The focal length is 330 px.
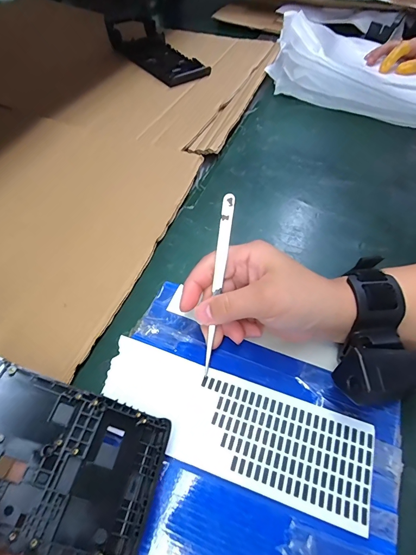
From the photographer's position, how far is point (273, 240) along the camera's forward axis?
346 mm

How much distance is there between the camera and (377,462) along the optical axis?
0.218 metres

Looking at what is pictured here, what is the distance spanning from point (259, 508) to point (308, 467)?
1.58 inches

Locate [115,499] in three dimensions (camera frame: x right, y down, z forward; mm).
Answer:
(-49, 118, 175)

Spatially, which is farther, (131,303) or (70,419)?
(131,303)

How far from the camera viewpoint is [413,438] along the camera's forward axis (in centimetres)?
23.7

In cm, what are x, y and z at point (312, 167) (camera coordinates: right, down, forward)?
(13.4, -14.1, 42.3)

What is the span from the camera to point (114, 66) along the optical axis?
2.314ft

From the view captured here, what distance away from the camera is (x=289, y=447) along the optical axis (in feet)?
0.724

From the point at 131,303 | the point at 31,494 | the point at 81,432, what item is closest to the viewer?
the point at 31,494

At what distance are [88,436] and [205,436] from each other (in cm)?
7.8

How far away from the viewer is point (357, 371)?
0.706 feet

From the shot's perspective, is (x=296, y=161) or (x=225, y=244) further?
(x=296, y=161)

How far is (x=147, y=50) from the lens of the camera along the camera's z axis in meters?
0.568

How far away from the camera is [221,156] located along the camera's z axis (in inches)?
16.70

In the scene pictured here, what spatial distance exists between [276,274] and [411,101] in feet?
1.377

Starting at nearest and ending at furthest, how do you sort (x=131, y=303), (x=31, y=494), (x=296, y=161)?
1. (x=31, y=494)
2. (x=131, y=303)
3. (x=296, y=161)

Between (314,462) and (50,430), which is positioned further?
(314,462)

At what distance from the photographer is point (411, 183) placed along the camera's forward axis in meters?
0.417

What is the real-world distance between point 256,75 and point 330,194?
0.272m

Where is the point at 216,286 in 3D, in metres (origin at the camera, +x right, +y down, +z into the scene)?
(0.006, 0.007, 0.244)

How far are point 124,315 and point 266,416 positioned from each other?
0.140 meters

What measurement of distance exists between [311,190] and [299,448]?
0.927 feet
